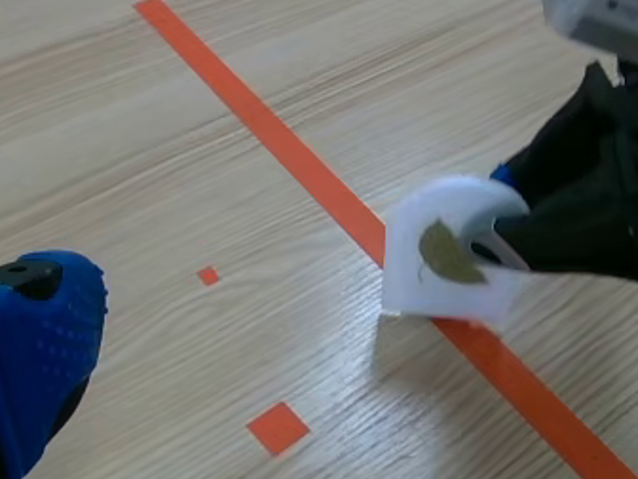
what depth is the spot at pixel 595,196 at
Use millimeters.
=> about 262 millimeters
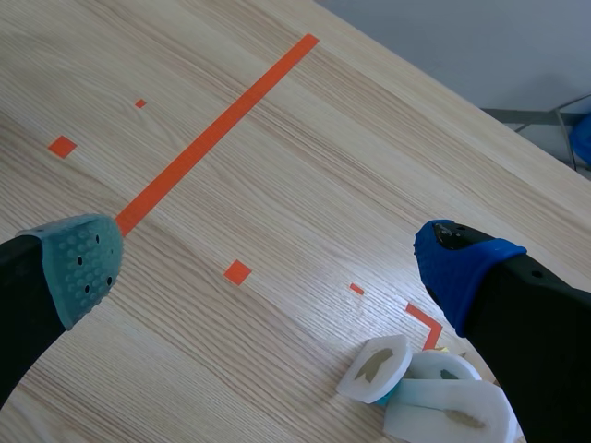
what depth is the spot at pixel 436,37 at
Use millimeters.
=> about 1188 millimeters
